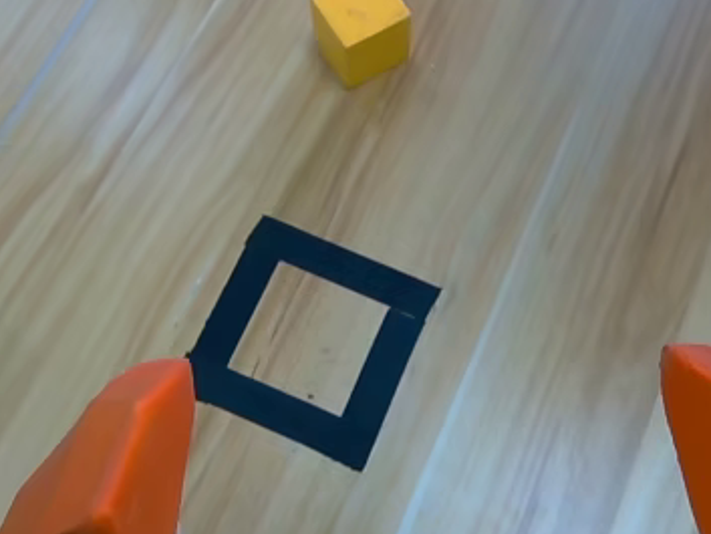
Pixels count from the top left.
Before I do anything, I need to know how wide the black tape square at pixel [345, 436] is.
100mm

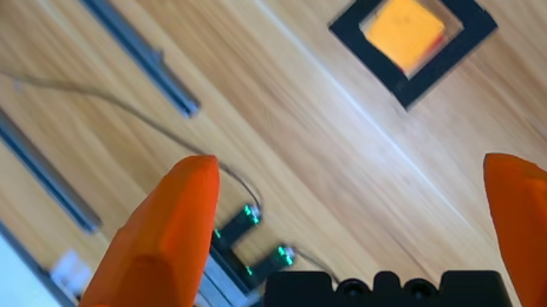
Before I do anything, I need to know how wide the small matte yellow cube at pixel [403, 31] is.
45mm

